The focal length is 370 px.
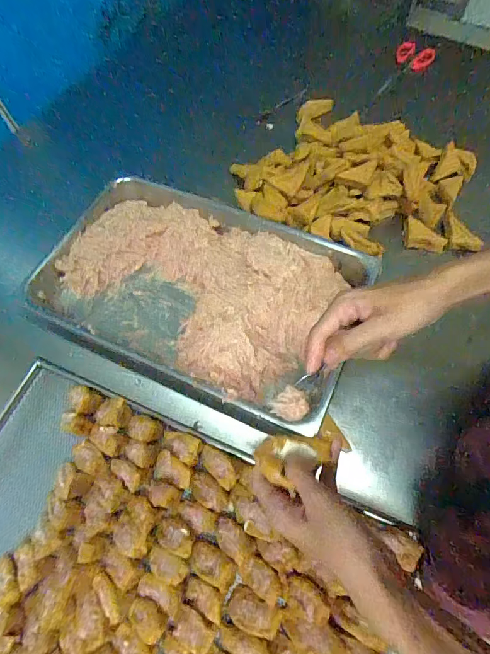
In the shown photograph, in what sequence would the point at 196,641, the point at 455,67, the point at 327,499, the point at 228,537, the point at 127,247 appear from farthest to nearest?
the point at 455,67, the point at 127,247, the point at 228,537, the point at 196,641, the point at 327,499

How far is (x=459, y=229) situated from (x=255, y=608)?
2.281 feet

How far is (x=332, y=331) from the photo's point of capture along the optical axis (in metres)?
0.368

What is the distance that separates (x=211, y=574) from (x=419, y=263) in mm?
624

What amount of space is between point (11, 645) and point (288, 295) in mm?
588

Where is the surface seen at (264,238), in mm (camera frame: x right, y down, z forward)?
(36, -159, 670)

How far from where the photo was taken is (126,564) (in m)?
0.476

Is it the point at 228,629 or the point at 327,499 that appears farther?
the point at 228,629

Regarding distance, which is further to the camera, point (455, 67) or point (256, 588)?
point (455, 67)

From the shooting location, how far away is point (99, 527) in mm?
486

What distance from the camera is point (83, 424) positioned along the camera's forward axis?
554mm

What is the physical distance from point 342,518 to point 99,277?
1.861 feet

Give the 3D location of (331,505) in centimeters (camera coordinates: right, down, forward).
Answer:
(7.6, 15.7, 32.8)

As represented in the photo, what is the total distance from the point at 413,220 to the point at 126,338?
57.9cm

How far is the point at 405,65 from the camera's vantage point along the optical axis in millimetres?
812

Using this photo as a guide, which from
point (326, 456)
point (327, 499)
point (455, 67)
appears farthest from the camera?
point (455, 67)

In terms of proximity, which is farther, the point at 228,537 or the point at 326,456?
the point at 228,537

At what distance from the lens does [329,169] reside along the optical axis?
70.9cm

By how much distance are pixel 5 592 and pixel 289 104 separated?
1052 mm

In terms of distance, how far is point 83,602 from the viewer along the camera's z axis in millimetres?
487

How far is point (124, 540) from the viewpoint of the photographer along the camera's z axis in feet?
1.608

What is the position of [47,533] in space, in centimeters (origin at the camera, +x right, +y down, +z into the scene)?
(-25.8, 27.0, 48.7)

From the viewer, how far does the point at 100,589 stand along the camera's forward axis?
47.9 centimetres
